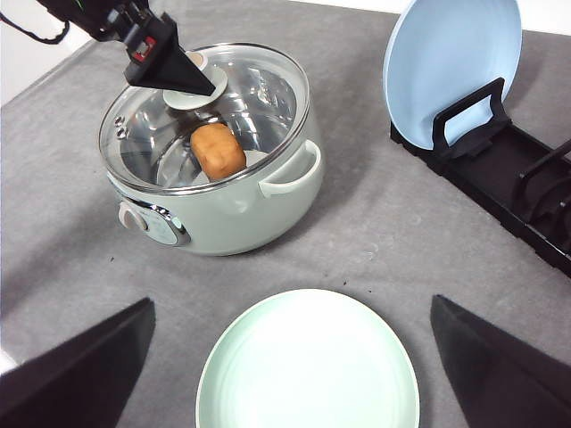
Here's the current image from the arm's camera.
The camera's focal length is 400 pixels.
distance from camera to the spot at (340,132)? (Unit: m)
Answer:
0.589 m or so.
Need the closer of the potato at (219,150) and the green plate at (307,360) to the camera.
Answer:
the green plate
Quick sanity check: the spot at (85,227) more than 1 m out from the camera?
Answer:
no
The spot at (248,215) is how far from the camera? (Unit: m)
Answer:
Approximately 0.418 m.
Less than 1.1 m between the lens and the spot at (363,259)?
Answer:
yes
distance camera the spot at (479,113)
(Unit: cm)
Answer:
The spot at (479,113) sits about 51.7 cm away.
